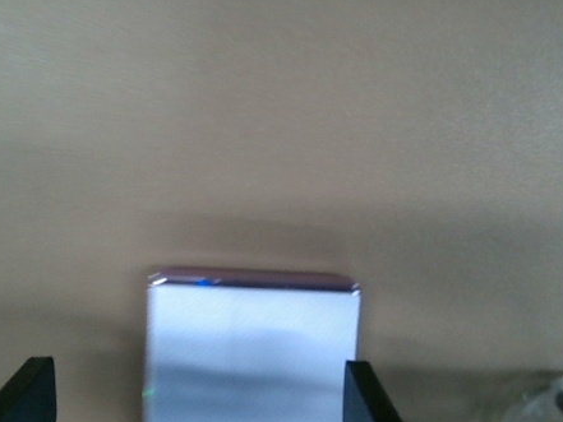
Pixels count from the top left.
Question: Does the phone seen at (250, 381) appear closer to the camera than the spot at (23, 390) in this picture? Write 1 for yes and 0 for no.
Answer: 0

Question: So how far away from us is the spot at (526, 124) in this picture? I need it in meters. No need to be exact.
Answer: 0.19 m

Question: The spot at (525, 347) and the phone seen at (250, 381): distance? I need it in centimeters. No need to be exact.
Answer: 11 cm

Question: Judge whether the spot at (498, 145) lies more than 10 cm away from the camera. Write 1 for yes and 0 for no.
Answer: 1

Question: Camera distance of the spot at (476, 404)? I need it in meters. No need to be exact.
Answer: 0.20 m

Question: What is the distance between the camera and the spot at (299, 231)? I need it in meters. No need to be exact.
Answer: 0.19 m

